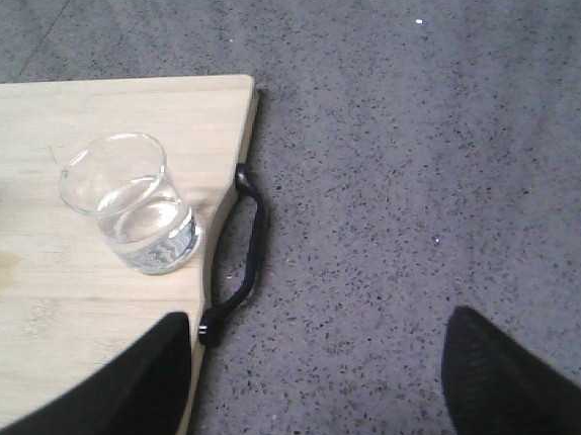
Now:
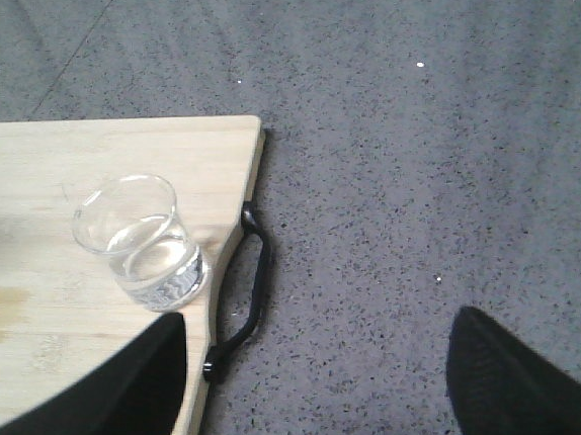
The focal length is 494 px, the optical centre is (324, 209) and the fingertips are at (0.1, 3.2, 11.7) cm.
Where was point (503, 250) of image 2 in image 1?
[503, 210]
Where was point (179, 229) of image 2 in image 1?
[170, 190]
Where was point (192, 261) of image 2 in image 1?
[185, 224]
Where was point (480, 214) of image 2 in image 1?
[479, 175]
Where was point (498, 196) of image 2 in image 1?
[498, 156]
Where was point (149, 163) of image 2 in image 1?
[138, 124]
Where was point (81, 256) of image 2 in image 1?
[71, 219]
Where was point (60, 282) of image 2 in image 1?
[50, 246]
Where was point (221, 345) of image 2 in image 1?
[216, 308]
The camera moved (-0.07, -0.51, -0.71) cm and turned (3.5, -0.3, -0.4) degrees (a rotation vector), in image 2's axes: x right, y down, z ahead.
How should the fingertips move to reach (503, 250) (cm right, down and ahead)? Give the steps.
Same point in image 1: (503, 210)
Lens distortion: small
Corrected for the turn = (503, 210) rotated by (-3.5, 0.3, 0.4) degrees = (506, 242)
Disparity in y = 242 - 250 = -8 px, too small to triangulate
Depth by eye ≈ 28.7 cm
Right of the camera = (x - centre x) × depth / focal length = (503 - 324) × 28.7 / 494 = 10.4 cm
Down from the camera = (y - centre y) × depth / focal length = (250 - 209) × 28.7 / 494 = 2.4 cm
From the fingertips = (right, down, depth) - fingertips = (10.4, 2.4, 28.7) - (0.1, 3.2, 11.7) = (10.3, -0.8, 17.0) cm
Between the fingers? no
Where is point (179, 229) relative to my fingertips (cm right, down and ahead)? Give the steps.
Same point in image 1: (170, 190)
Lens distortion: small
Corrected for the turn = (170, 190) rotated by (-3.5, 0.3, 0.4) degrees = (173, 219)
Disparity in y = 219 - 229 = -10 px
Pixels from centre = 219 - 209 = 10 px
Depth = (focal length × move down - pixels from centre × move ahead) / disparity = (494 × (-0.51) - 10 × (-0.71)) / (-10) = (-251.94 - (-7.1)) / (-10) = -244.84 / (-10) = 24.5 cm
Right of the camera = (x - centre x) × depth / focal length = (179 - 324) × 24.5 / 494 = -7.2 cm
Down from the camera = (y - centre y) × depth / focal length = (229 - 209) × 24.5 / 494 = 1.0 cm
From the fingertips = (right, down, depth) - fingertips = (-7.2, 1.0, 24.5) - (0.1, 3.2, 11.7) = (-7.3, -2.2, 12.8) cm
Between the fingers? no
